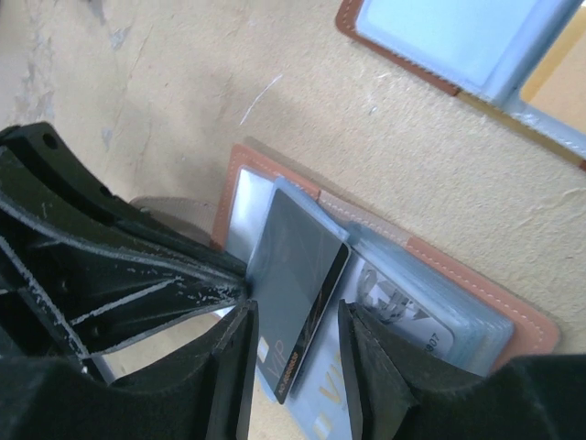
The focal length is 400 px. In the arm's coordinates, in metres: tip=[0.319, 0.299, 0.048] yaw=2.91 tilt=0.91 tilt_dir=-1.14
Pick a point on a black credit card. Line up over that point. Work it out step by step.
Black credit card: at (301, 254)
Spot straight below the gripper: (326, 285)
Gap right in the picture ≈ -0.017 m
Gap up in the picture ≈ 0.010 m
Picture right, in the arm's axes = (cos(yaw), sin(yaw)) = (cos(2.91), sin(2.91)) = (-0.973, 0.230)
Picture up, in the arm's axes = (-sin(yaw), cos(yaw)) = (-0.230, -0.973)
Move = gap right · picture right + gap up · picture up = -0.017 · (-0.973, 0.230) + 0.010 · (-0.230, -0.973) = (0.014, -0.014) m
Goal = tip + move = (0.319, 0.299) + (0.014, -0.014) = (0.333, 0.285) m
Length of the move = √(0.014² + (-0.014)²) = 0.01980 m
Already lined up (within 0.02 m)? 0.01980 < 0.02, so yes
